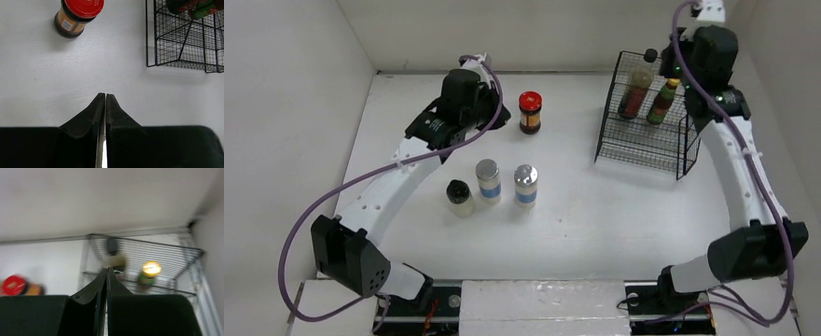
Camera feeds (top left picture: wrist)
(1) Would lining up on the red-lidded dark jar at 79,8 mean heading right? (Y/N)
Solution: N
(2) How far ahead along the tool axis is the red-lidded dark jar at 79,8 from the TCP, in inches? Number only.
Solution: 6.9
